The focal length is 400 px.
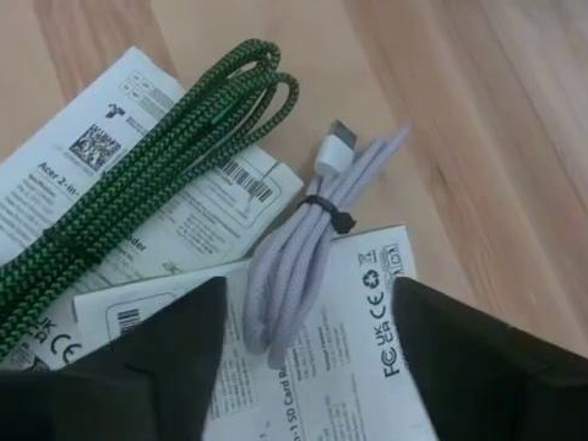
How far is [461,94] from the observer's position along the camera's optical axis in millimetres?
199

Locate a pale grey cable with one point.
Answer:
(303,250)

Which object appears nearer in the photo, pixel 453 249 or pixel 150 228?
pixel 150 228

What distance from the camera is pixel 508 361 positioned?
0.064 meters

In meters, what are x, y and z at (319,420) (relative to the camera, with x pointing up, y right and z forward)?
(-0.065, 0.008, 0.129)

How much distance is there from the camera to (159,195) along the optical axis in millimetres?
131

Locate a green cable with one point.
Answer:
[88,197]

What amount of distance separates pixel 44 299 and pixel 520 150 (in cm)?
21.2

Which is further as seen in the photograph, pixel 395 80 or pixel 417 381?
pixel 395 80

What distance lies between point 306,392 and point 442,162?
121 mm

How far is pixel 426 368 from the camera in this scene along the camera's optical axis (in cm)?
9.0

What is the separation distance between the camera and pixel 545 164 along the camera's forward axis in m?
0.202

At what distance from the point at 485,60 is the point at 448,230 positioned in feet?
0.308

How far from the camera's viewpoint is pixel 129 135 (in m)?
0.139

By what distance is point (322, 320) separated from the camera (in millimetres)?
134

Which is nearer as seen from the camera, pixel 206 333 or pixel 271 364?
pixel 206 333

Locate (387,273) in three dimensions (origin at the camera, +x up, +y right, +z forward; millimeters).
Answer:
(-19, 34, 145)

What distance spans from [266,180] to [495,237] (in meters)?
0.111

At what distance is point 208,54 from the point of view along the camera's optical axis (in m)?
0.172
